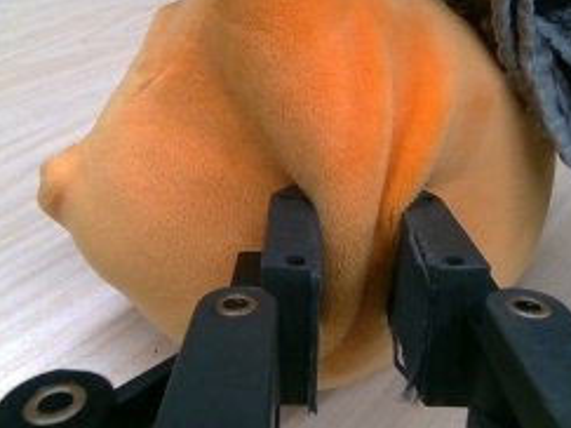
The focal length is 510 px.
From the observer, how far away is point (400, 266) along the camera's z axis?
0.09 meters

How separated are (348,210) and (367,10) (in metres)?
0.04

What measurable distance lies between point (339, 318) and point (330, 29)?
2.03 inches

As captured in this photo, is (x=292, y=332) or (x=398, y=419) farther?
(x=398, y=419)

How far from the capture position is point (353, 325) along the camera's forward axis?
0.10m

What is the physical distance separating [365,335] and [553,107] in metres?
0.07

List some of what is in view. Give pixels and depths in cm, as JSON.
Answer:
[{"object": "orange cloth", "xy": [304, 144], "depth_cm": 8.8}]

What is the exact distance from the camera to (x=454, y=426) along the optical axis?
6.40 inches

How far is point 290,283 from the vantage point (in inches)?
2.94

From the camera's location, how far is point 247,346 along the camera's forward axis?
0.206 ft

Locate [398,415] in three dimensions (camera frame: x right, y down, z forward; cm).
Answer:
(3.6, 6.5, 16.3)

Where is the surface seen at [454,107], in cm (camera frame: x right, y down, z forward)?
(3.1, -2.0, 9.3)

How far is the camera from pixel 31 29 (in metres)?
0.29

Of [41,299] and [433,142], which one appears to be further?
[41,299]

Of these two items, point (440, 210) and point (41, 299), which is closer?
point (440, 210)

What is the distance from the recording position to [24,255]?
0.19m

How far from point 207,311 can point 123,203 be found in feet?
0.14

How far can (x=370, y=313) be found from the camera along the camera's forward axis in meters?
0.10
